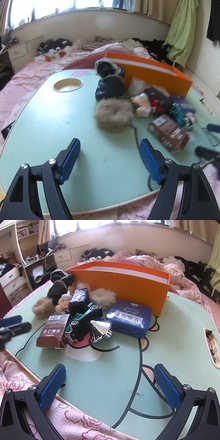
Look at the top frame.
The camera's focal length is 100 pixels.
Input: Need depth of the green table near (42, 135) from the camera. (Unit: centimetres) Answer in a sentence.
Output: Looking through the camera, the green table near (42, 135) is about 12.5 cm away.
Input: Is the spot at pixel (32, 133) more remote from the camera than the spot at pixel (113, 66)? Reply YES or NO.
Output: NO
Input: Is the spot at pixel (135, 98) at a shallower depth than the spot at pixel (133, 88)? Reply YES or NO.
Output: YES
